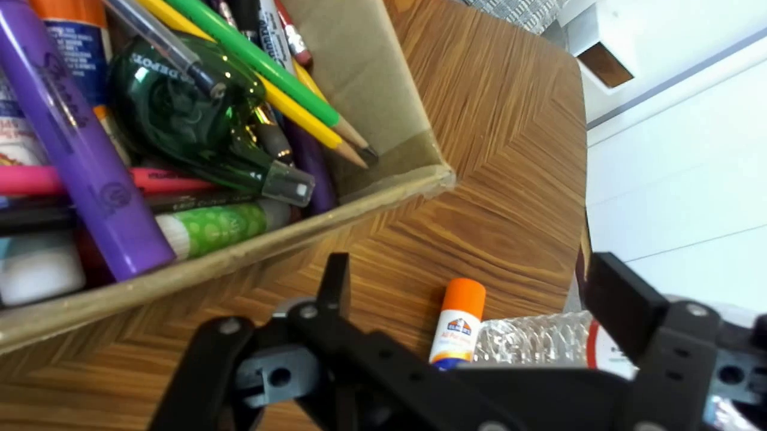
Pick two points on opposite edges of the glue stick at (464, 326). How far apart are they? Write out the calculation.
Physical size ≈ 2.5 cm
Endpoints: (439, 320), (479, 330)
Apparent size = √((479 − 439)² + (330 − 320)²) = 41 px
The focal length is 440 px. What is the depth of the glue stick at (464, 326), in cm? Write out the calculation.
Depth = focal length × physical size ÷ apparent size = 440 × 2.5 ÷ 41 = 26.8 cm
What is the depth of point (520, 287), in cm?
36.4
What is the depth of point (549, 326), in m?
0.260
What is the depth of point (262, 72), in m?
0.176
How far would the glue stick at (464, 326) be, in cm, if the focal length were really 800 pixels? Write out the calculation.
Depth = focal length × physical size ÷ apparent size = 800 × 2.5 ÷ 41 = 48.8 cm
